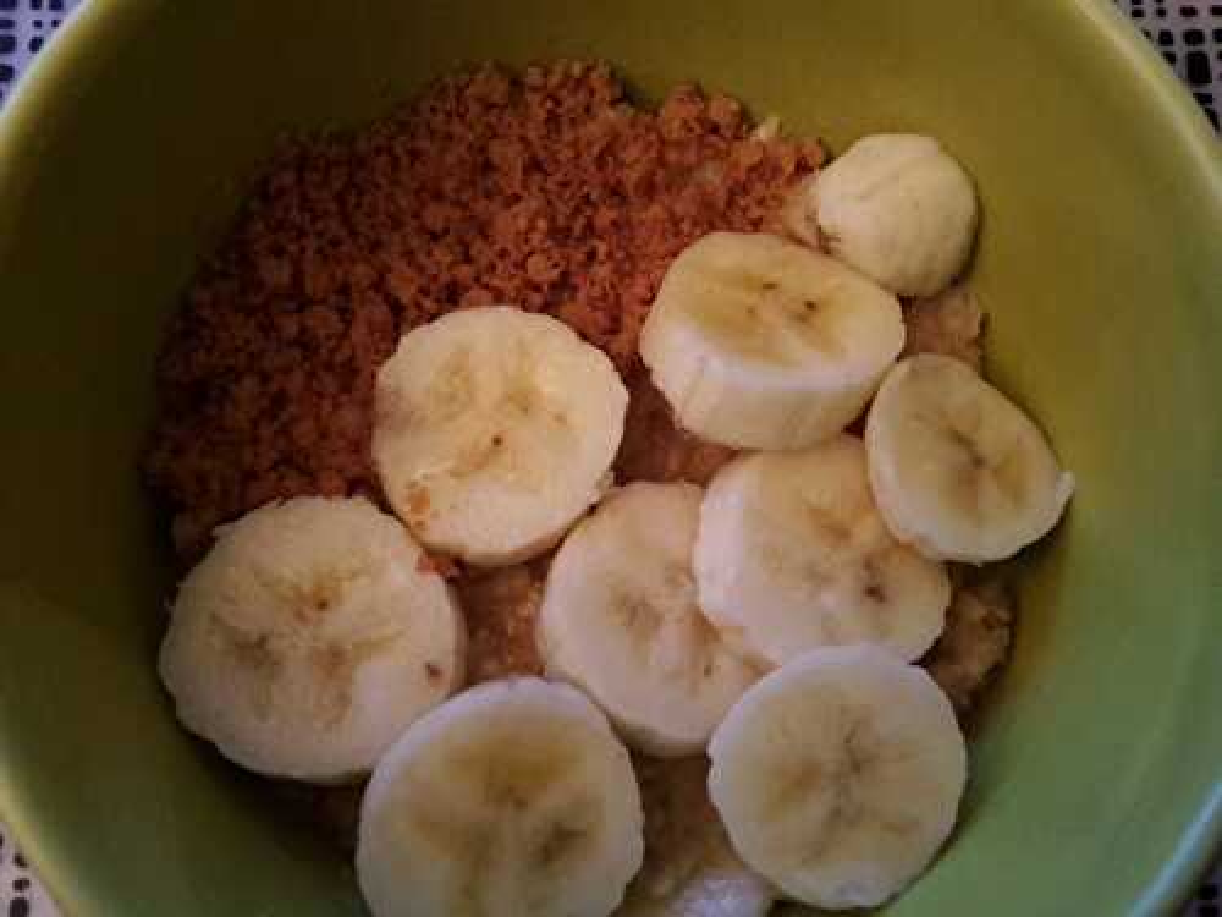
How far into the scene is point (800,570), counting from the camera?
~28.1 centimeters

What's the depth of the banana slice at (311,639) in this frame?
~27.9 centimeters

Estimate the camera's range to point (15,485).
~26.3 centimeters

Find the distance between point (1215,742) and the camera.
~25.3 centimeters

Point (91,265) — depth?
~27.3 centimeters

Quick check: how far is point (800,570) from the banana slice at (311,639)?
~5.3 centimeters

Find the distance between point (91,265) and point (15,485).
~2.5 centimeters

